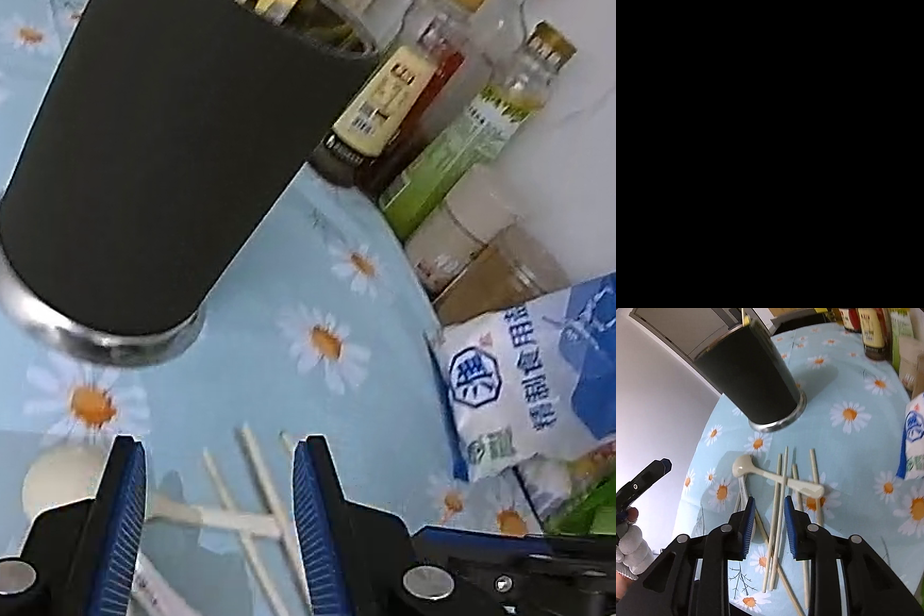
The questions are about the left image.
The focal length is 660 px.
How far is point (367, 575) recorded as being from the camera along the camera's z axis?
88 millimetres

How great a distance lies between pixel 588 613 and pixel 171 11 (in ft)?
0.694

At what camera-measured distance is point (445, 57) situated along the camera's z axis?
0.463 m

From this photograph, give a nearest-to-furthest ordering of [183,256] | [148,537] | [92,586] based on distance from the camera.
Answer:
[92,586] → [148,537] → [183,256]

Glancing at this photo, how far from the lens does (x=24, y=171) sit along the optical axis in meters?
0.248

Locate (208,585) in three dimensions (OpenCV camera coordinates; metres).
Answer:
(-0.035, 0.106, 0.233)

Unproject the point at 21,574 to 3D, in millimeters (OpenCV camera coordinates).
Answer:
(-36, 35, 75)

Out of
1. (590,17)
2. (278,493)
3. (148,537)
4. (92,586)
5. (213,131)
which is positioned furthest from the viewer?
(590,17)

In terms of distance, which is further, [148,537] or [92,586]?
[148,537]

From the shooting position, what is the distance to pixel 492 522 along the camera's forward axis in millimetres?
358

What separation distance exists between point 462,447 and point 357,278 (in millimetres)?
133

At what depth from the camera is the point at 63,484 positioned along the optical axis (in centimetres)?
21.5

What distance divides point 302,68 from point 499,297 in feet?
0.878

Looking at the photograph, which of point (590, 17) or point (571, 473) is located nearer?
point (571, 473)

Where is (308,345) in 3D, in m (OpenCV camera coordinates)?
(0.000, 0.021, 0.365)

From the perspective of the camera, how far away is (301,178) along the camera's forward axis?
0.493 meters

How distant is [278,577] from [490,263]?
0.265 m

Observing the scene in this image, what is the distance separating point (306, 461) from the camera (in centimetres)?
11.5

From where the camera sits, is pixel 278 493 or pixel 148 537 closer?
pixel 148 537

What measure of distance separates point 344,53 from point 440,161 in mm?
294

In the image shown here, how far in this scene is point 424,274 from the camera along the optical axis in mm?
476

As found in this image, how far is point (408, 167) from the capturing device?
0.509 m

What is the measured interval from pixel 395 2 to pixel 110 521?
0.547 metres
